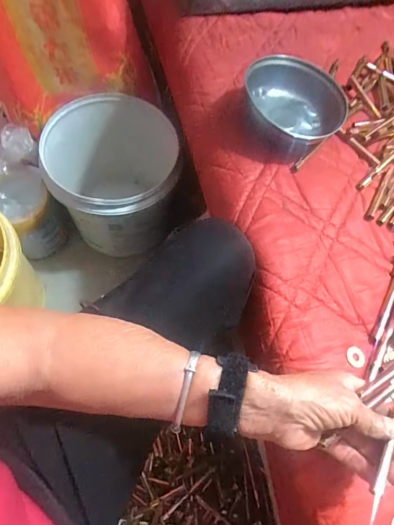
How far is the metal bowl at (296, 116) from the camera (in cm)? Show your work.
Opposite edges: (294, 57), (294, 164)
True span ≈ 14.6 cm
Span in the image = 164 - 57 = 107 px
Focal length ≈ 350 px
Distance from the camera = focal length * true span / span in the image = 350 * 14.6 / 107 = 47.8 cm
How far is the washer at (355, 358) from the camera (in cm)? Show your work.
Opposite edges: (355, 346), (355, 368)
True span ≈ 2.3 cm
Span in the image = 368 - 346 = 22 px
Distance from the camera = focal length * true span / span in the image = 350 * 2.3 / 22 = 36.6 cm
